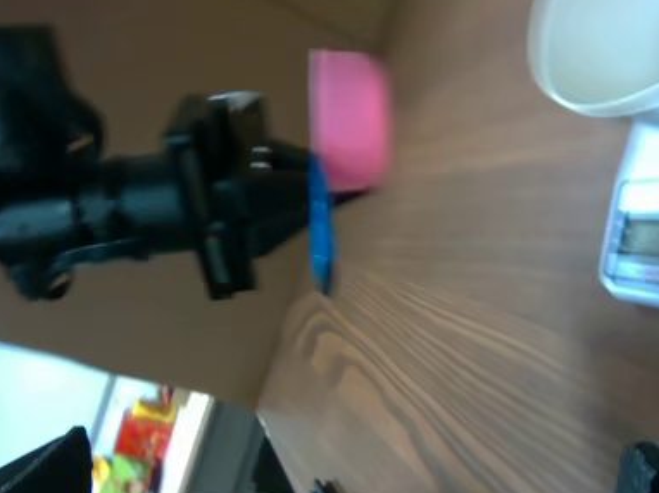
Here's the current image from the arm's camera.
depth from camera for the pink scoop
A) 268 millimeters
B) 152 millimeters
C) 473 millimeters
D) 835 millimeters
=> A
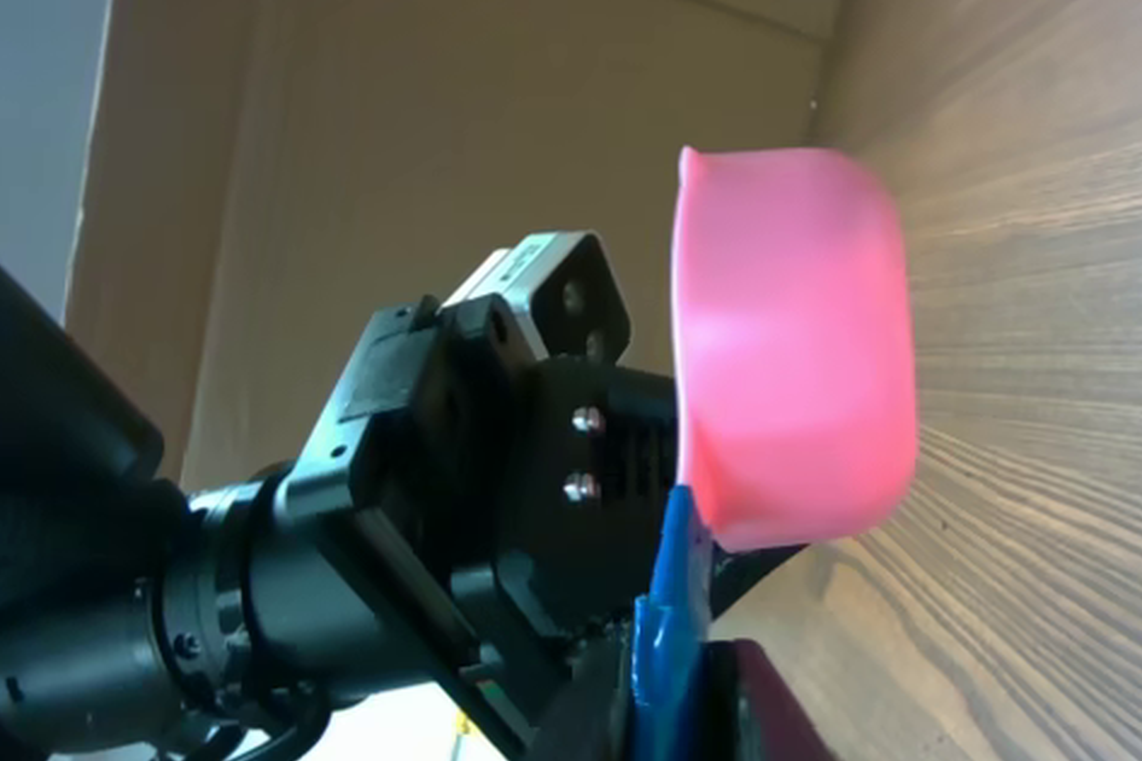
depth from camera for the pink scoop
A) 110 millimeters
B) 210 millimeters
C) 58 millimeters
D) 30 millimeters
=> A
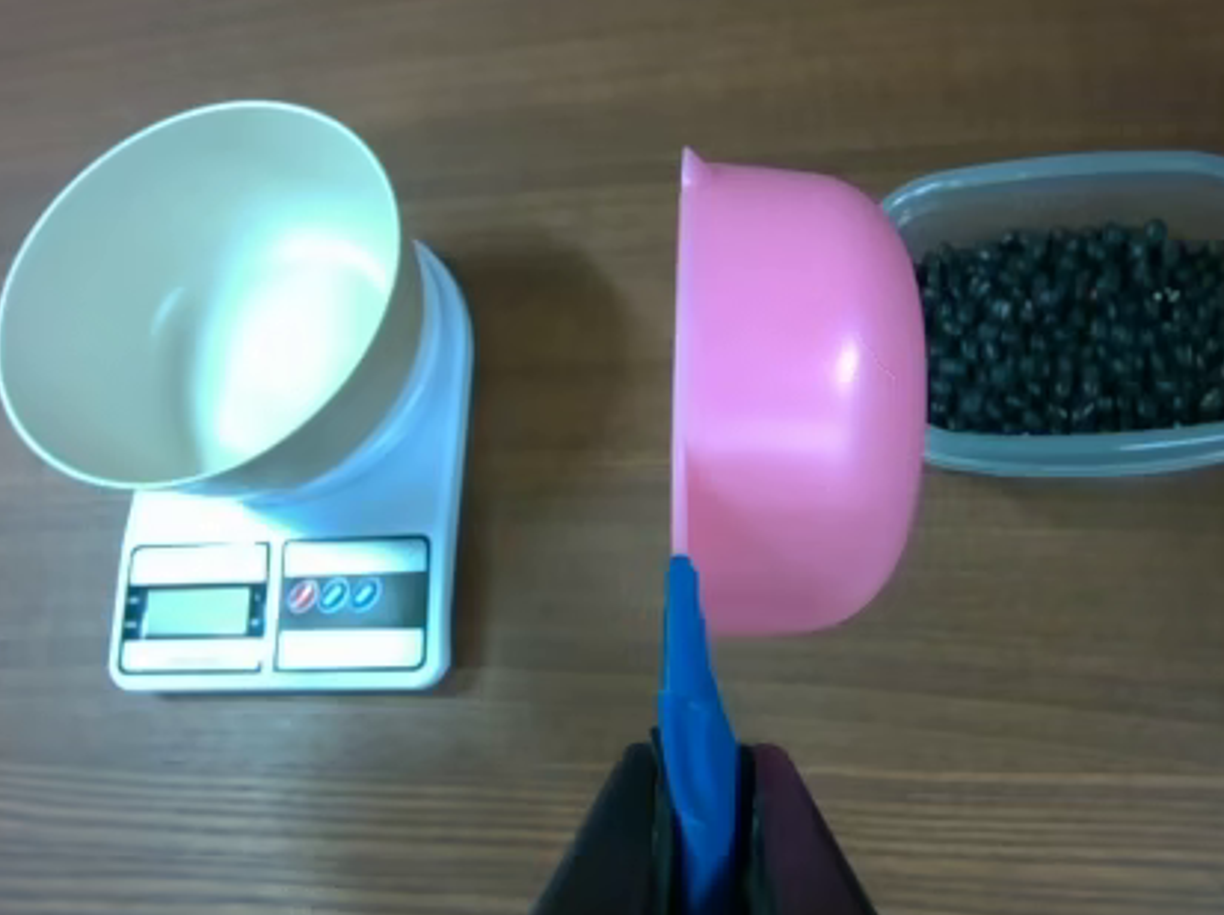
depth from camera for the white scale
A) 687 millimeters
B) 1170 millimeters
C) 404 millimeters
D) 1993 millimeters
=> C
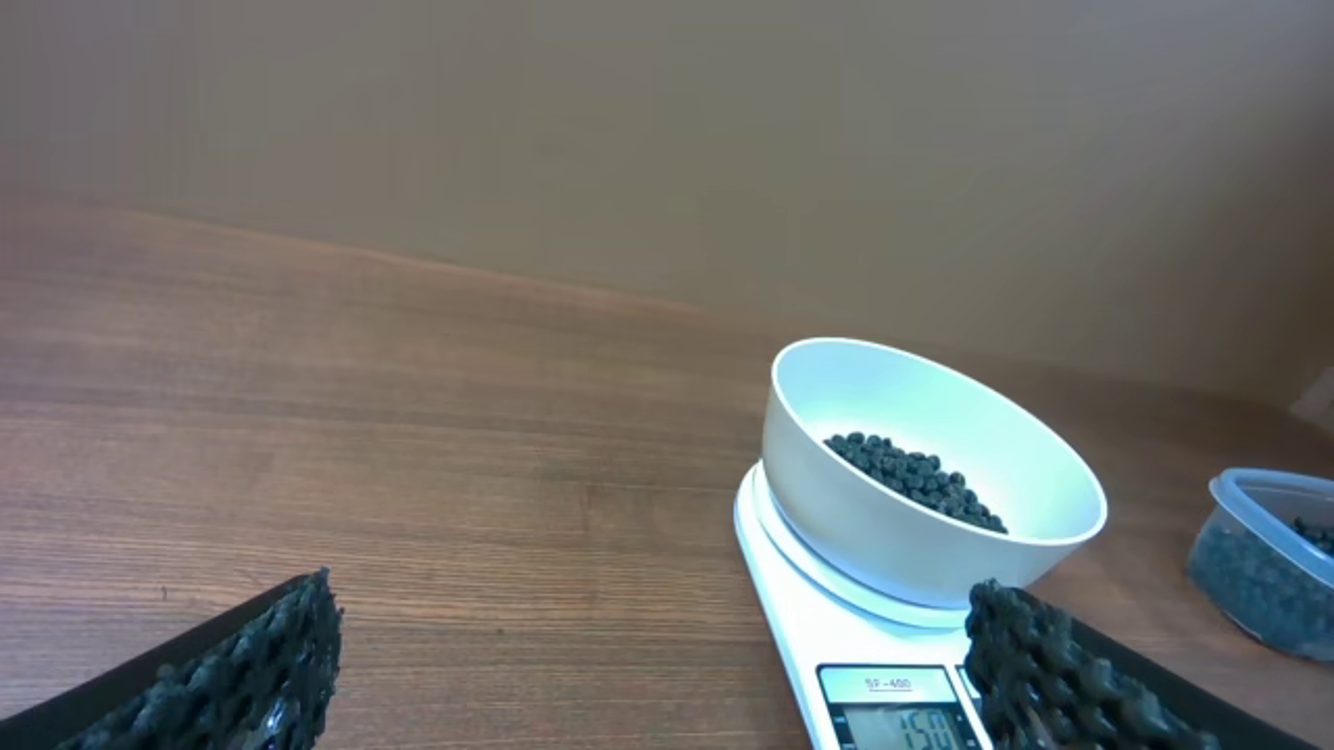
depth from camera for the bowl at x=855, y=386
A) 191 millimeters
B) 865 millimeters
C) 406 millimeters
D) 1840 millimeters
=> C
